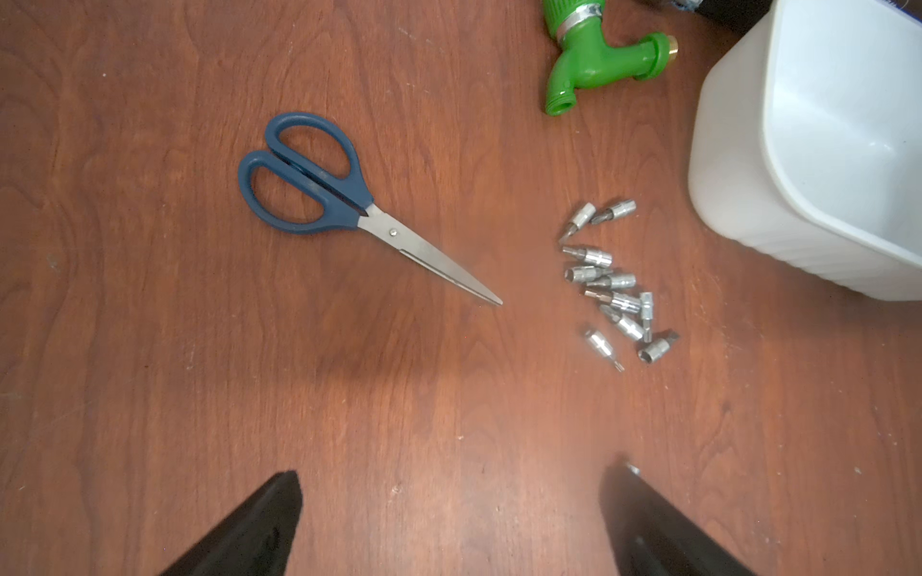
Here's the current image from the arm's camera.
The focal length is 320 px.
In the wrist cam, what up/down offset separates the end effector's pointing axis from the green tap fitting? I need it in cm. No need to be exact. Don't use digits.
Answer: Twelve centimetres up
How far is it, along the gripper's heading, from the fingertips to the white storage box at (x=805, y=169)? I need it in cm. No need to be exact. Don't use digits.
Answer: Twenty-two centimetres
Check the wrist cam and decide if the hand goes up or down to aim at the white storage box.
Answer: Up
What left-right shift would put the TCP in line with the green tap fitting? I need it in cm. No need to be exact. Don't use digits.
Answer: Nine centimetres to the right
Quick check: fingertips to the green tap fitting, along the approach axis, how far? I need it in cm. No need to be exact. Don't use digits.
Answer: Twenty centimetres
